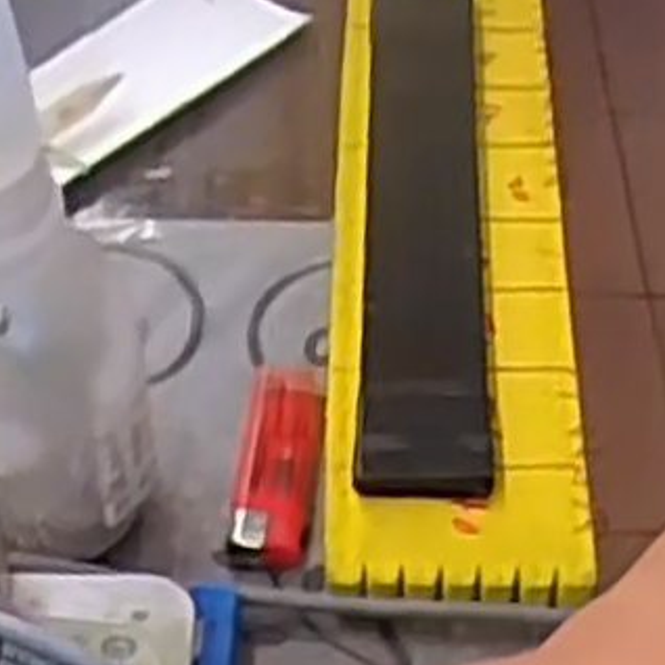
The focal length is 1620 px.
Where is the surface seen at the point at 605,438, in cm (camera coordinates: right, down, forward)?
(24.1, 9.3, 142.1)

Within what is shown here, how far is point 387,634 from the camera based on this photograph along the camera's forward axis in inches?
17.97

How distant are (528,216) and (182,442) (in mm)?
154

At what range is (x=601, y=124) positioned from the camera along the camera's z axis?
1557 millimetres

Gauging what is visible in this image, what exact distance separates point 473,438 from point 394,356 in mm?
42

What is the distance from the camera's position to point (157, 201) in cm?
59.0

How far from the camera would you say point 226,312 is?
1.839 feet

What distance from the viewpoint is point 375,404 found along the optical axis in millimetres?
492

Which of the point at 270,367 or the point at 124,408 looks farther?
the point at 270,367

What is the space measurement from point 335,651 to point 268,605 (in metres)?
0.023

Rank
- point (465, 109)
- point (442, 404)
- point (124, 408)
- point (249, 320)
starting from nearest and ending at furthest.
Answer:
point (124, 408) → point (442, 404) → point (249, 320) → point (465, 109)

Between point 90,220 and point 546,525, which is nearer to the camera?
point 546,525

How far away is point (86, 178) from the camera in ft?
1.959

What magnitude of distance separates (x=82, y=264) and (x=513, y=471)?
0.146 metres

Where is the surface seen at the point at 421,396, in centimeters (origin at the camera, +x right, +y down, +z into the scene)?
(2.7, 2.0, 50.0)

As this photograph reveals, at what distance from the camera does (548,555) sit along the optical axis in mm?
467

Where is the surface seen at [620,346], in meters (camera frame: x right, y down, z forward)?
(0.254, 0.012, 1.429)

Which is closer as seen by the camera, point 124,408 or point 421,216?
point 124,408

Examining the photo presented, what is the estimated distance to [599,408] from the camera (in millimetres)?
1421

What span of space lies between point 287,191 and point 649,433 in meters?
0.891

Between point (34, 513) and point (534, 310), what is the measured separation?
0.604ft

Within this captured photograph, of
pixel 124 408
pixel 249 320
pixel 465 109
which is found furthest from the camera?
pixel 465 109

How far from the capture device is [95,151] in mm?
609
